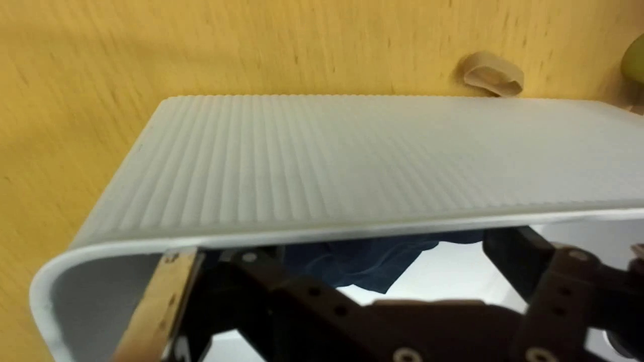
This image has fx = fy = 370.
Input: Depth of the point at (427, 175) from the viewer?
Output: 15.7 centimeters
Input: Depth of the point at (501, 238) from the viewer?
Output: 14.8 centimeters
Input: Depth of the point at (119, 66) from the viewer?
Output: 23.3 centimeters
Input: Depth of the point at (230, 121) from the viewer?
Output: 20.3 centimeters
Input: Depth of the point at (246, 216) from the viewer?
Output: 12.4 centimeters
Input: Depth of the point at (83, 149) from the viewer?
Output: 25.9 centimeters
